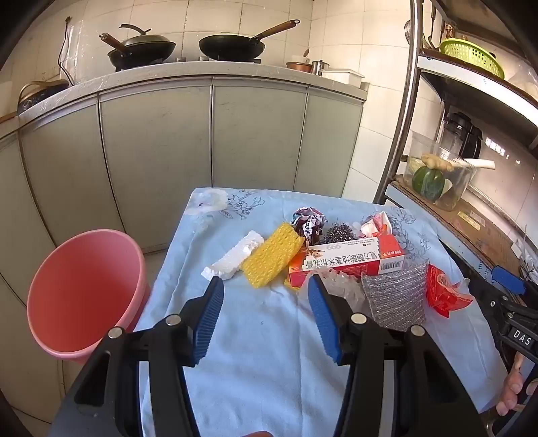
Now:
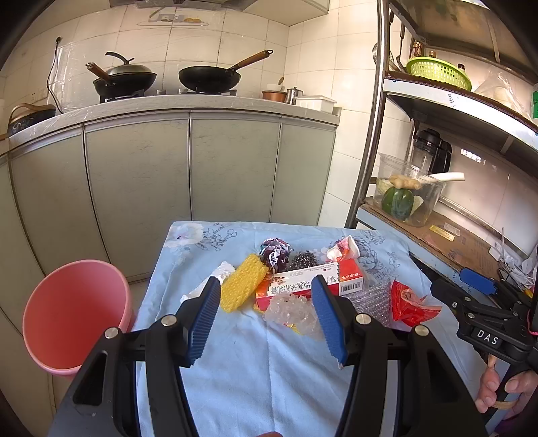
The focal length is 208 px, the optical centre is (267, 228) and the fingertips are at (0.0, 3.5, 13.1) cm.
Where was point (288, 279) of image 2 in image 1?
[325, 252]
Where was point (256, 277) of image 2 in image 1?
[291, 248]
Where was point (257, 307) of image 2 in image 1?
[289, 283]
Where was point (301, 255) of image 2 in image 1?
[336, 228]
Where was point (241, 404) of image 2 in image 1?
[266, 394]
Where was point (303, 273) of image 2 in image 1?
[341, 247]
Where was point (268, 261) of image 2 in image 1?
[301, 231]
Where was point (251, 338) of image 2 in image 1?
[280, 317]
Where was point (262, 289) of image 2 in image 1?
[296, 263]
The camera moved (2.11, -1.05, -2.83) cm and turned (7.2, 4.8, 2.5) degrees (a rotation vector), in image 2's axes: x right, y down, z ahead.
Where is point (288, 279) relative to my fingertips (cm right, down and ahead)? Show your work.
In image 1: (325, 252)
Lens distortion: small
With the camera's turn undone = (325, 252) rotated by (-7.2, -4.8, -2.5) degrees = (309, 276)
Parallax in x = 309 − 288 = 21 px
Pixels from centre = 309 − 267 = 42 px
Depth = (focal length × move right − pixels from centre × move ahead) / parallax = (208 × 2.11 − 42 × (-2.83)) / 21 = (438.88 − (-118.86)) / 21 = 557.74 / 21 = 26.6 cm
Right of the camera = (x − centre x) × depth / focal length = (288 − 267) × 26.6 / 208 = 2.7 cm
Down from the camera = (y − centre y) × depth / focal length = (279 − 228) × 26.6 / 208 = 6.5 cm
From the fingertips = (right, down, depth) − fingertips = (2.7, 6.5, 26.6) − (0.0, 3.5, 13.1) = (2.7, 3.0, 13.5) cm
Between the fingers? no
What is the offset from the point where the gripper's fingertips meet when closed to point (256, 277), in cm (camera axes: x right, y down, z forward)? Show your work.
In image 1: (291, 248)
Lens distortion: small
With the camera's turn undone = (291, 248) rotated by (-7.2, -4.8, -2.5) degrees = (275, 274)
Parallax in x = 275 − 256 = 19 px
Pixels from centre = 275 − 267 = 8 px
Depth = (focal length × move right − pixels from centre × move ahead) / parallax = (208 × 2.11 − 8 × (-2.83)) / 19 = (438.88 − (-22.64)) / 19 = 461.52 / 19 = 24.3 cm
Right of the camera = (x − centre x) × depth / focal length = (256 − 267) × 24.3 / 208 = -1.3 cm
Down from the camera = (y − centre y) × depth / focal length = (277 − 228) × 24.3 / 208 = 5.7 cm
From the fingertips = (right, down, depth) − fingertips = (-1.3, 5.7, 24.3) − (0.0, 3.5, 13.1) = (-1.3, 2.2, 11.2) cm
Between the fingers? no
